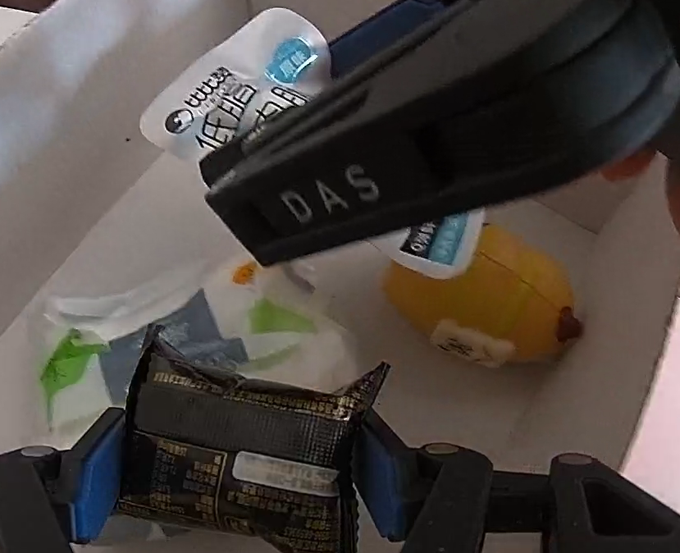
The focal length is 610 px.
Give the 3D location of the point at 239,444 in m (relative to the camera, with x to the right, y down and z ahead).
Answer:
(-0.020, 0.035, 0.125)

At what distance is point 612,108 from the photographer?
6.8 cm

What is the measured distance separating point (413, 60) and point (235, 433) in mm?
82

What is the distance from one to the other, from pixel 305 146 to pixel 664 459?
225 millimetres

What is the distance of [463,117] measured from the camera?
0.076 metres

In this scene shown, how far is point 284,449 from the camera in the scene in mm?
126

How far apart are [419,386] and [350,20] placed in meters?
0.157

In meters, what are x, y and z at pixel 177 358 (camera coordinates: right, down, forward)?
(-0.036, 0.018, 0.133)

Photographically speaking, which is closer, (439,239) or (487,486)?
(487,486)

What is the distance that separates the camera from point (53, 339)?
194 millimetres

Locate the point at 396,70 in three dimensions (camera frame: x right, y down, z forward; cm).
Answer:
(1.0, -3.2, 9.3)

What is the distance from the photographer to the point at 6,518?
0.070 metres

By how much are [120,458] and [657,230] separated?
171 millimetres

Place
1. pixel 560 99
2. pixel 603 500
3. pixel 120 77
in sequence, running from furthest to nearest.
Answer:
pixel 120 77
pixel 603 500
pixel 560 99

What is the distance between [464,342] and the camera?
218mm

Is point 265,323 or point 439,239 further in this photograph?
point 265,323

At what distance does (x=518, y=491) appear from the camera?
3.76 inches

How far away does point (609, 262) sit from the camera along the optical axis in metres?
0.227

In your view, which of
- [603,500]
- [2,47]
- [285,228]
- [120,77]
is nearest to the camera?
[603,500]

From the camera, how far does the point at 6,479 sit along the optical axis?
3.20 inches

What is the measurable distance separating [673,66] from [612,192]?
0.644 ft

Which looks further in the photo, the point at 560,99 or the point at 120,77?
the point at 120,77

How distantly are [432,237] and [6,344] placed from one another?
0.181 meters
